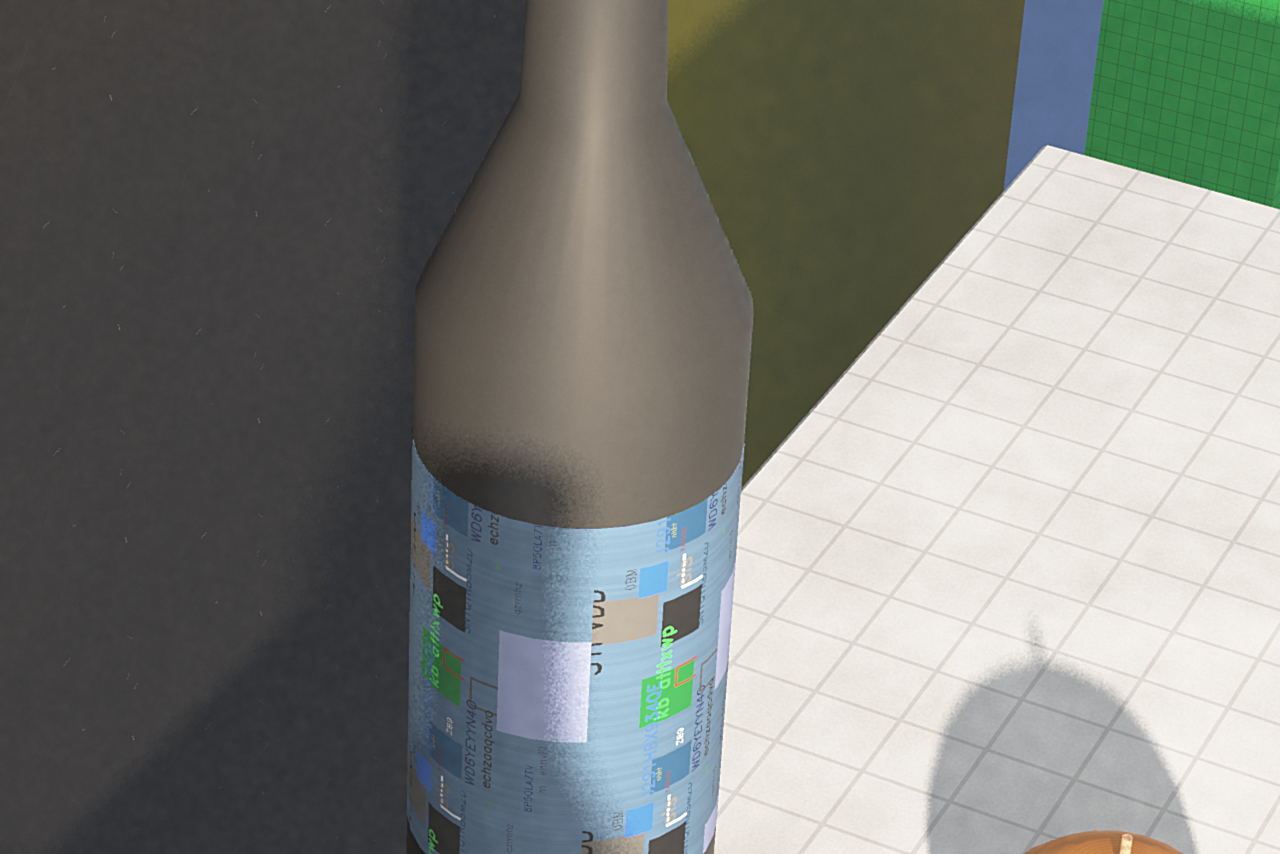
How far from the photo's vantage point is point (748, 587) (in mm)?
1084

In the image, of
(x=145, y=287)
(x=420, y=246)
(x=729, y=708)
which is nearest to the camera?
(x=729, y=708)

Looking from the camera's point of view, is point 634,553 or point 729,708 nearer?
point 634,553

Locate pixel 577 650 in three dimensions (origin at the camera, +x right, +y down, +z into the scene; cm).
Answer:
(-1.4, 5.0, 86.2)

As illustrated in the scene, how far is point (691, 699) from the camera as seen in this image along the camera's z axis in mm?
886

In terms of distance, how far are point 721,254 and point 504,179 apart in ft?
0.171

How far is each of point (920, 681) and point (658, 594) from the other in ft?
0.679

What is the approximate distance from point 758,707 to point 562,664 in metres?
0.182

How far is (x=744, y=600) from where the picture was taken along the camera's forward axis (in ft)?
3.538

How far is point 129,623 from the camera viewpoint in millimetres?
1240

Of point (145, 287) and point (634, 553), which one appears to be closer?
point (634, 553)

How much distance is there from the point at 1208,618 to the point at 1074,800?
96 millimetres

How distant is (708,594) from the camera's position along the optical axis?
2.864 feet

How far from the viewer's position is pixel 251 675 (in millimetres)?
1334

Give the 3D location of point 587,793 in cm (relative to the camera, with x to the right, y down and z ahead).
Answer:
(-1.2, 8.5, 88.5)

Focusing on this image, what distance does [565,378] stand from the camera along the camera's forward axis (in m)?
0.823

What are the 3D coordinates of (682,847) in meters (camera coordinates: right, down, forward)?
(0.010, 0.100, 0.911)

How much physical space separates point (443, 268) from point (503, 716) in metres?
0.108

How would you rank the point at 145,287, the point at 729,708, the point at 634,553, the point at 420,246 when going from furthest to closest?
the point at 420,246 > the point at 145,287 > the point at 729,708 > the point at 634,553

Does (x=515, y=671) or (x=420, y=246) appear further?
(x=420, y=246)

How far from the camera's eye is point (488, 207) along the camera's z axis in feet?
2.715

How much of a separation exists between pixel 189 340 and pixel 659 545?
1.318 feet

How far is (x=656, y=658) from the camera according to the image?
0.870 meters
